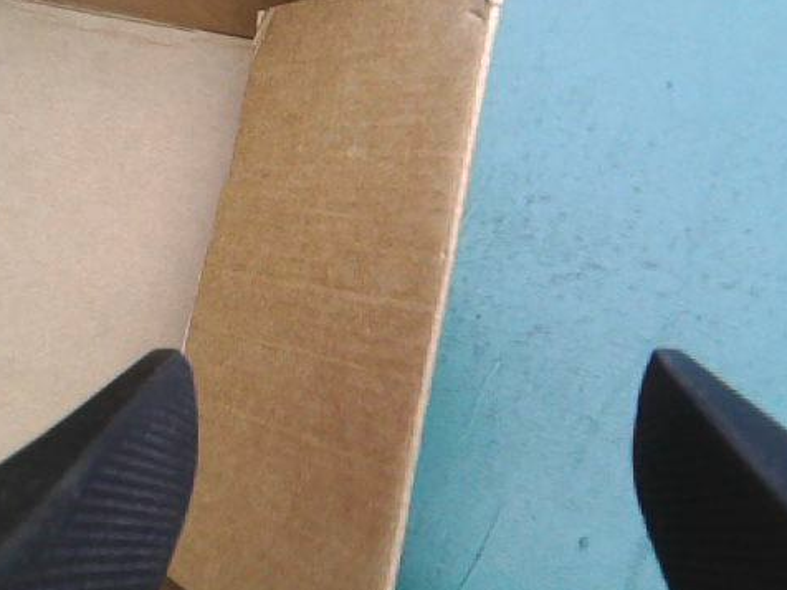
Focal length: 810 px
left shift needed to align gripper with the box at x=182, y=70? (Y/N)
Y
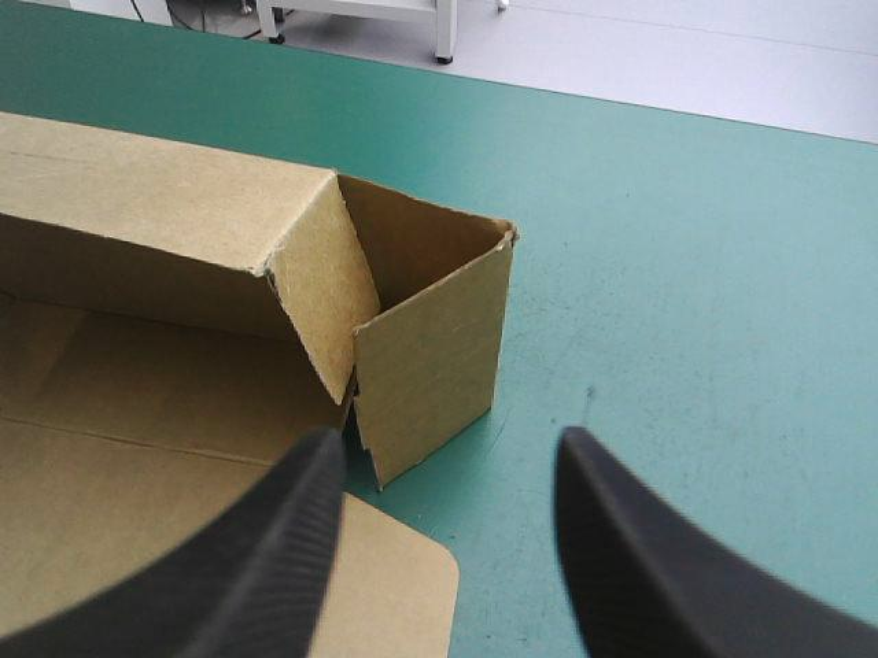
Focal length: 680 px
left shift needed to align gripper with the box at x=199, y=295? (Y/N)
Y
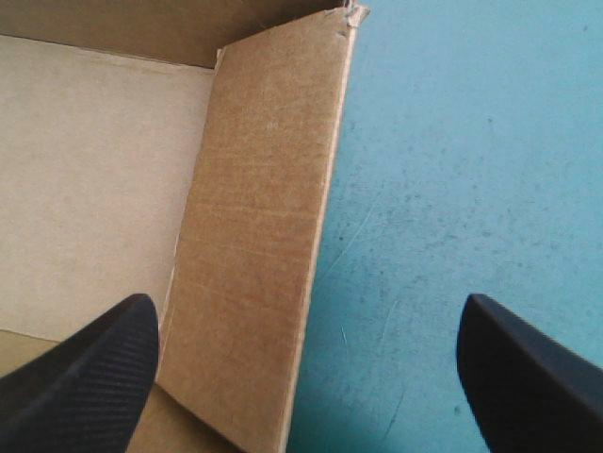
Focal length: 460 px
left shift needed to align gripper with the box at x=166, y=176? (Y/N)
Y
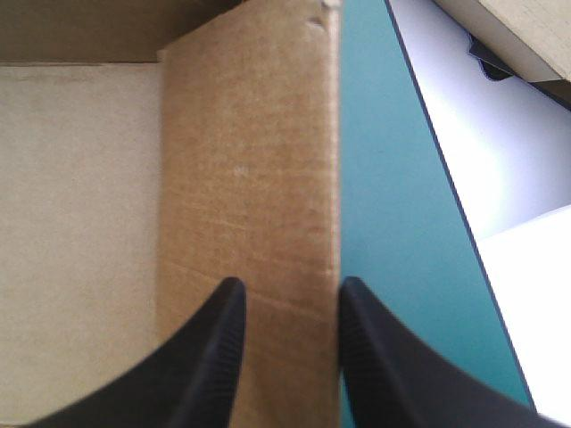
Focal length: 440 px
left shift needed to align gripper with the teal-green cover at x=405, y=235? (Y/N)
N
